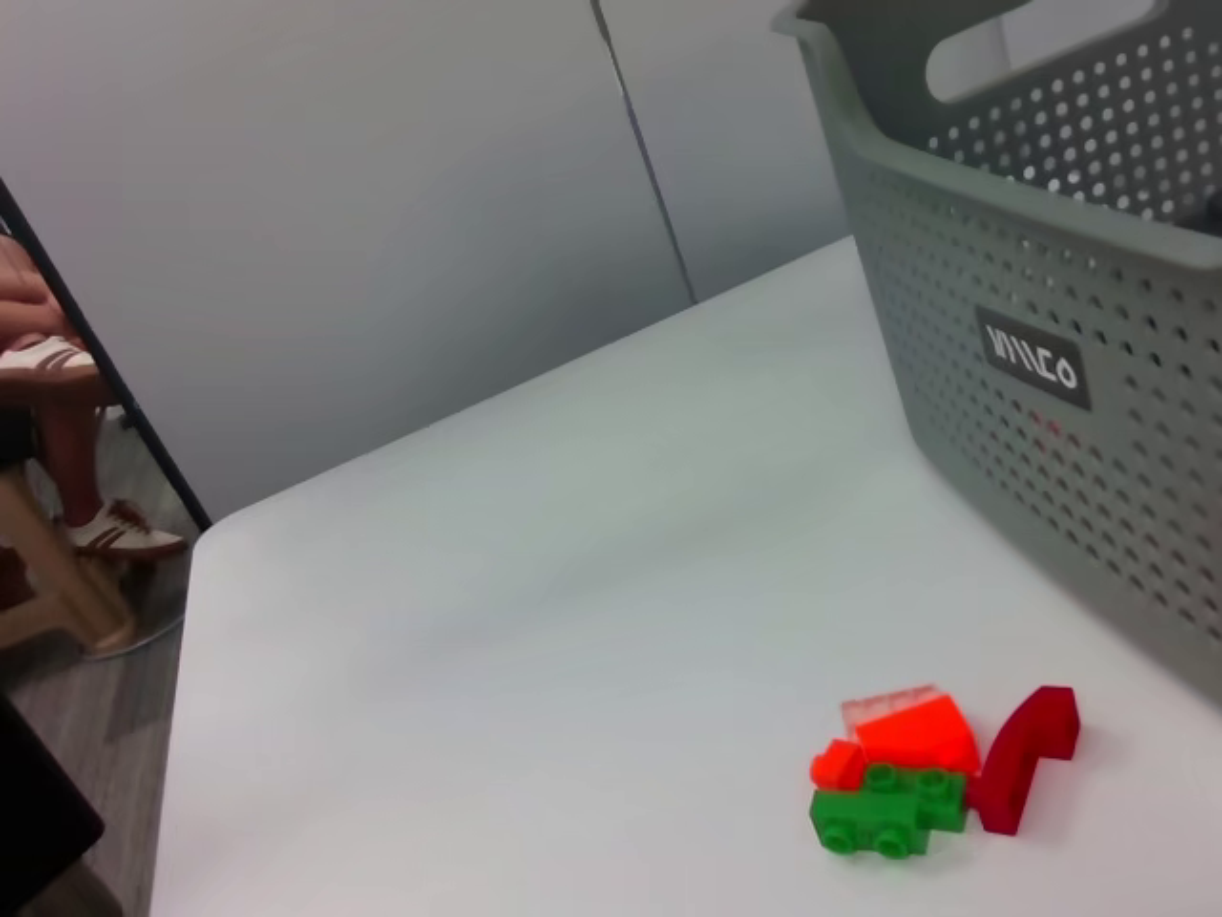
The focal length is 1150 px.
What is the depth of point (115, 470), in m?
3.00
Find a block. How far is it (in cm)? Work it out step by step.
Pixel: (923, 736)
Endpoints: (870, 763), (970, 730)
Apparent size = √((970 - 870)² + (763 - 730)²) = 105 px
Physical size ≈ 3.2 cm
Distance from the camera = focal length · physical size / apparent size = 1150 · 3.2 / 105 = 35.0 cm
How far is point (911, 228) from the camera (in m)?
0.40
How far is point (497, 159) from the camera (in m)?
0.78
